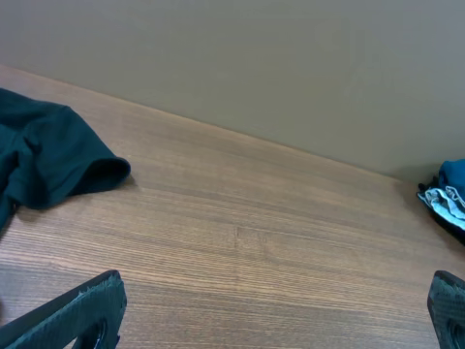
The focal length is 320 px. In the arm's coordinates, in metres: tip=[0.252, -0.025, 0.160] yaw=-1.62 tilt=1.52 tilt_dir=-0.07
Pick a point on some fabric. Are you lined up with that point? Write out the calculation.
Fabric: pixel (41, 159)
Where the gripper would land, going straight down: below the picture
Error right in the picture ~ -0.217 m
Error up in the picture ~ 0.244 m
Picture right, in the arm's axes = (cos(yaw), sin(yaw)) = (cos(-1.62), sin(-1.62)) = (-0.049, -0.999)
Picture up, in the arm's axes = (-sin(yaw), cos(yaw)) = (0.999, -0.049)
Move = error right * picture right + error up * picture up = -0.217 * (-0.049, -0.999) + 0.244 * (0.999, -0.049) = (0.254, 0.205) m
Goal = tip + move = (0.252, -0.025) + (0.254, 0.205) = (0.506, 0.180) m
Length of the move = sqrt(0.254**2 + 0.205**2) = 0.326 m
Lined up (within 0.02 m)? 0.326 >= 0.02, so no
